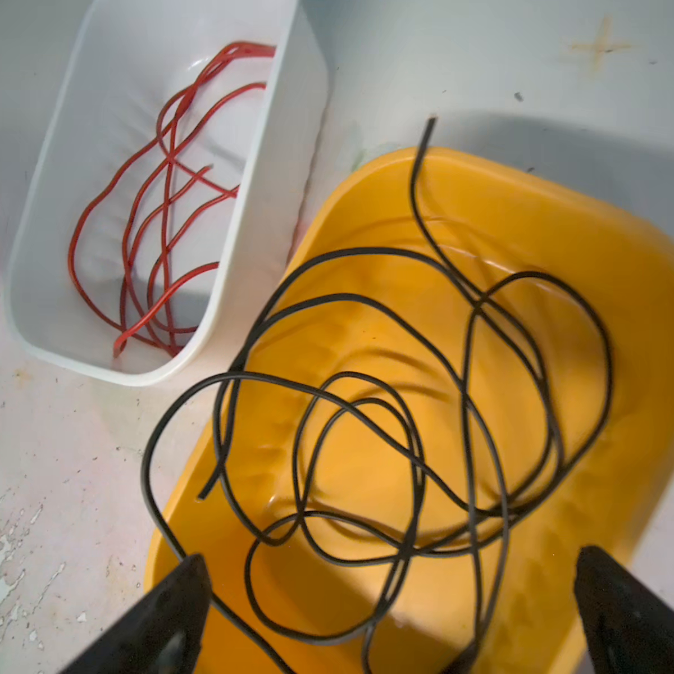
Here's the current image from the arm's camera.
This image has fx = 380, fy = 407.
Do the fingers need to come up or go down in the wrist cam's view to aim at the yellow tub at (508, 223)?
Camera frame says up.

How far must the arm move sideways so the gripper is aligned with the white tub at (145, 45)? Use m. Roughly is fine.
Around 0.18 metres left.

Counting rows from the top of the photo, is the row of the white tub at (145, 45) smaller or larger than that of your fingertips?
The row number is smaller for the white tub at (145, 45).

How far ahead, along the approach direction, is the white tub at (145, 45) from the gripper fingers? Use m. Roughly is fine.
0.29 metres in the pointing direction.

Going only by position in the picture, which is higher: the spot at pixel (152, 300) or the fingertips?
In the picture, the spot at pixel (152, 300) appears higher than the fingertips.

